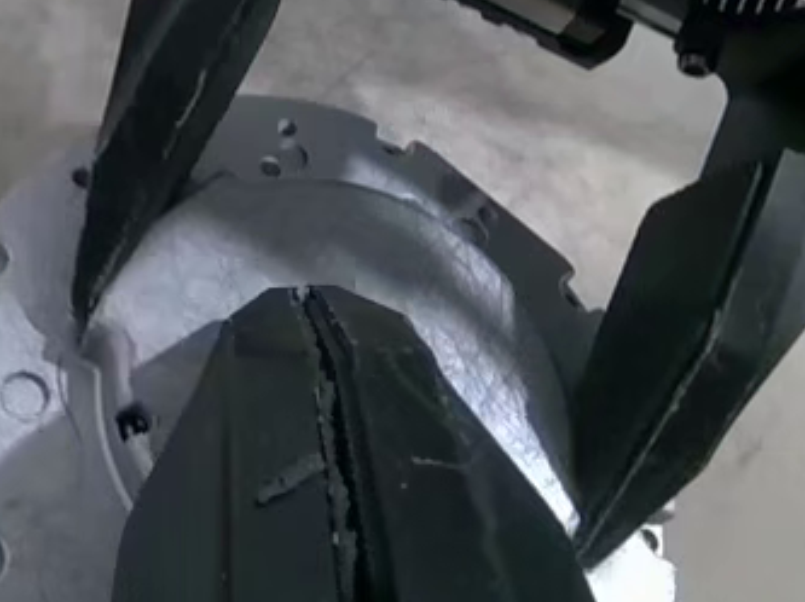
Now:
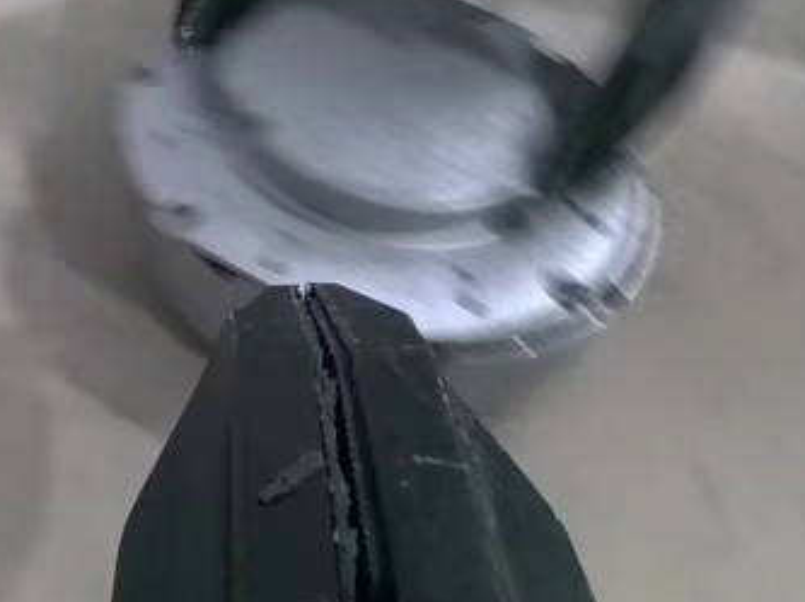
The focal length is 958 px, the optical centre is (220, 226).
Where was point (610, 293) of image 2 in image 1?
hidden
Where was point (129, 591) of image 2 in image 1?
on the gripper
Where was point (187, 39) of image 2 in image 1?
moved
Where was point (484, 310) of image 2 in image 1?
out of view
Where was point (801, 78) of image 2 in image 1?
hidden
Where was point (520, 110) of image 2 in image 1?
moved
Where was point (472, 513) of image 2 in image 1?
on the gripper
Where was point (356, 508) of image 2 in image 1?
on the gripper
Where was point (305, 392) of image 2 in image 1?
on the gripper
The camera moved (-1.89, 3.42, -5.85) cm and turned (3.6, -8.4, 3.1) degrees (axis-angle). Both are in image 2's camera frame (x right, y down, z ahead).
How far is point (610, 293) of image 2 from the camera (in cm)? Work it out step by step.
Same point in image 1: hidden, so can't triangulate
Depth by eye: about 15.9 cm
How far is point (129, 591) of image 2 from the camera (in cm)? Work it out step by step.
Same point in image 1: it moves with the camera, so can't triangulate
Depth by eye: about 6.2 cm
